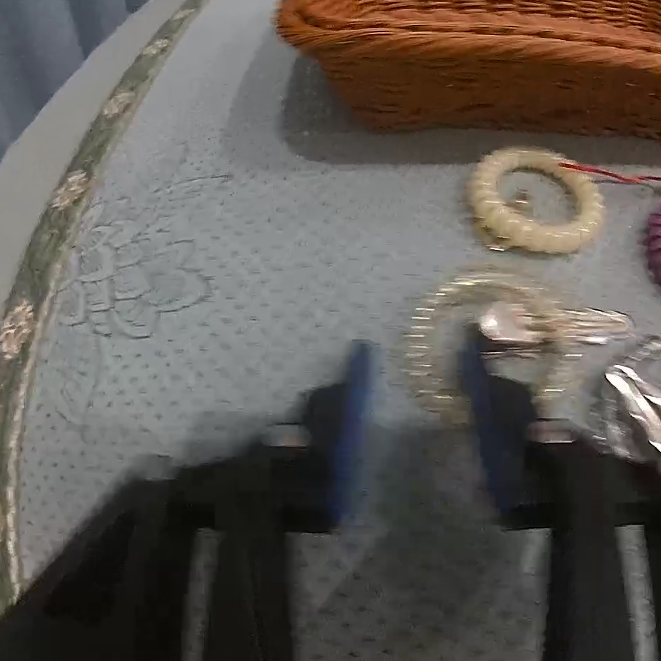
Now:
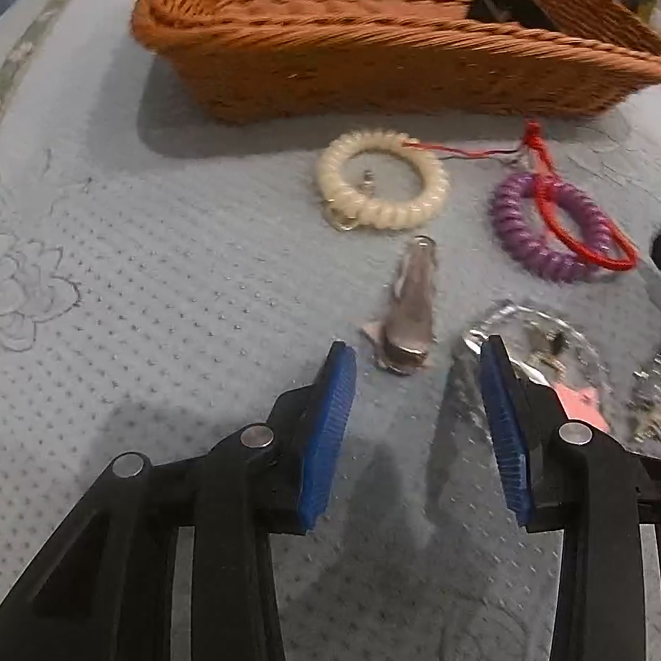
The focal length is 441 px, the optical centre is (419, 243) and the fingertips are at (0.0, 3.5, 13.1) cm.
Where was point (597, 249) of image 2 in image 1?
out of view
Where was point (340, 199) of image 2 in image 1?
[493, 217]
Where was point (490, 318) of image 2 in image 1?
[637, 354]
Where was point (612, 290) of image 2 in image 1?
out of view
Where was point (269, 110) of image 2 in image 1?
[422, 119]
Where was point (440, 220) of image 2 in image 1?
[595, 247]
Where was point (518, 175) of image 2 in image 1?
out of view
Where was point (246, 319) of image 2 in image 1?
[387, 335]
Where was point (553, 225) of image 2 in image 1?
out of view
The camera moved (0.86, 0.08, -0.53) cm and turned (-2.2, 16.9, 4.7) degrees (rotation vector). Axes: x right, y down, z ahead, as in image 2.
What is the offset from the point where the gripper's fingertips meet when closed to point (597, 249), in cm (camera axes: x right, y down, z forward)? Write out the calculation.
In image 1: out of view, so can't triangulate
Depth ≈ 17.3 cm
Right of the camera ≈ 7.4 cm
Down from the camera ≈ 0.2 cm
Offset = (right, down, depth) − fingertips = (7.4, 0.2, 17.3) − (0.0, 3.5, 13.1) = (7.4, -3.3, 4.2) cm
Would the fingertips close on that exact spot? no
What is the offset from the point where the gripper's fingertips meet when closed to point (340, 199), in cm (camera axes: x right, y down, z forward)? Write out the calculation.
In image 1: (493, 217)
Lens distortion: too large to triangulate
Depth ≈ 16.0 cm
Right of the camera = (x − centre x) × depth ÷ focal length = (340 − 419) × 16.0 ÷ 441 = -2.9 cm
Down from the camera = (y − centre y) × depth ÷ focal length = (199 − 243) × 16.0 ÷ 441 = -1.6 cm
Offset = (right, down, depth) − fingertips = (-2.9, -1.6, 16.0) − (0.0, 3.5, 13.1) = (-2.9, -5.1, 2.9) cm
Would the fingertips close on that exact spot? no
